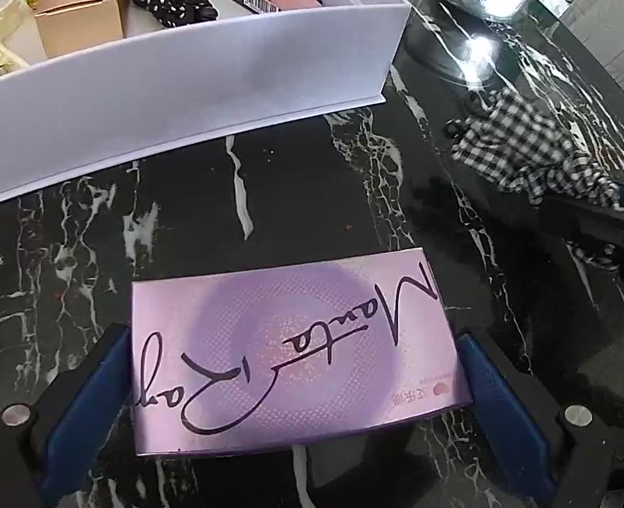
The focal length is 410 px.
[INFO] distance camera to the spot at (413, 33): 23.9 centimetres
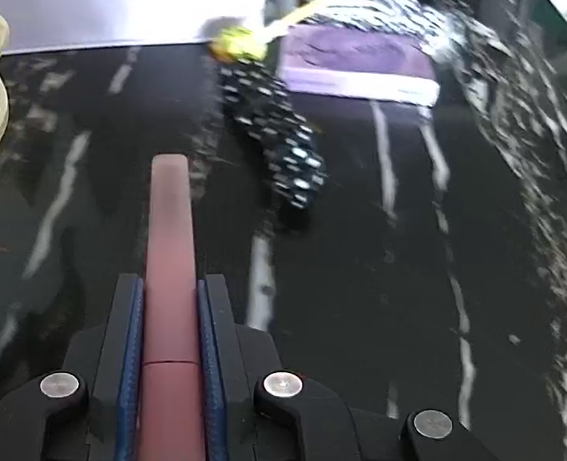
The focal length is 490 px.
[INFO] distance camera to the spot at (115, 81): 26.6 centimetres
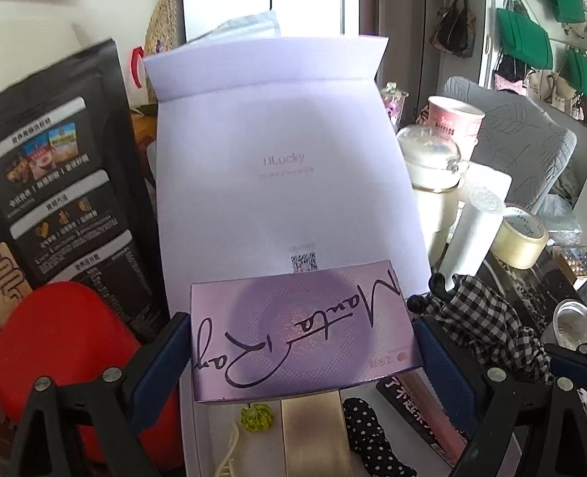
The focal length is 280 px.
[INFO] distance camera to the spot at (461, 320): 9.9 centimetres
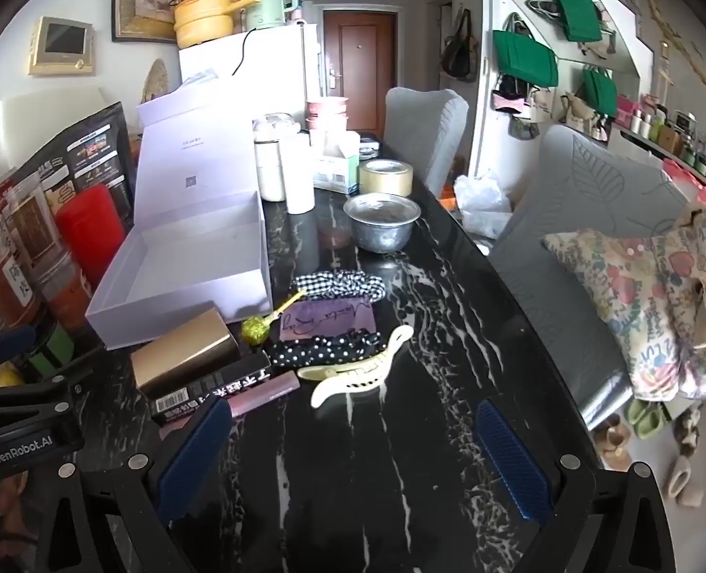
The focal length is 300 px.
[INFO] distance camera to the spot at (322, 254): 39.3 centimetres
